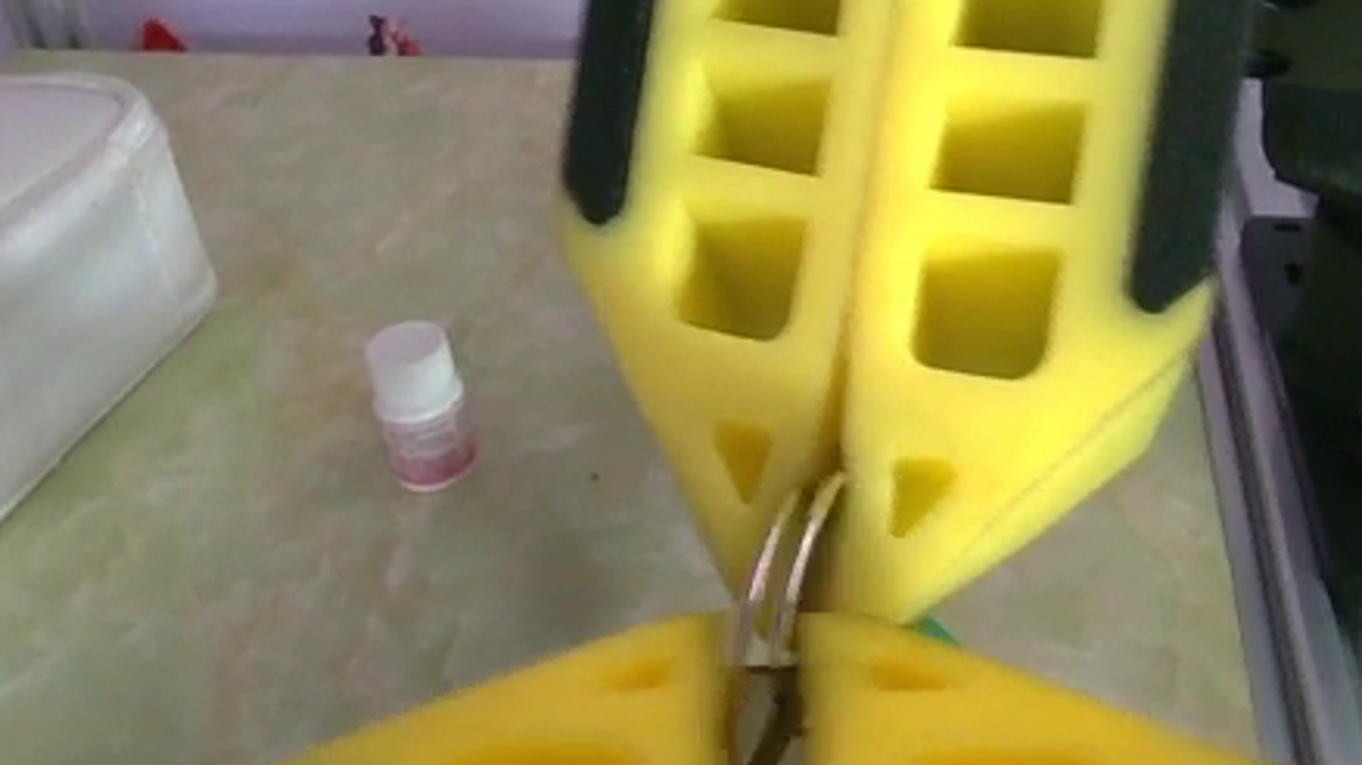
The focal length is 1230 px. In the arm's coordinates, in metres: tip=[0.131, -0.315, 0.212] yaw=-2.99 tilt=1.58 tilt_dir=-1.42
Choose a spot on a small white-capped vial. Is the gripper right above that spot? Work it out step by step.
Small white-capped vial: at (415, 402)
Spot straight below the gripper: (766, 595)
Error right in the image ≈ -0.125 m
Error up in the image ≈ 0.238 m
Image right, in the arm's axes = (cos(yaw), sin(yaw)) = (cos(-2.99), sin(-2.99)) = (-0.989, -0.151)
Image up, in the arm's axes = (-sin(yaw), cos(yaw)) = (0.151, -0.989)
Move = error right · image right + error up · image up = -0.125 · (-0.989, -0.151) + 0.238 · (0.151, -0.989) = (0.160, -0.217) m
New position = tip + move = (0.131, -0.315) + (0.160, -0.217) = (0.291, -0.532) m
Length of the move = √(0.160² + (-0.217)²) = 0.270 m
Lined up (within 0.02 m)? 0.270 ≥ 0.02, so no
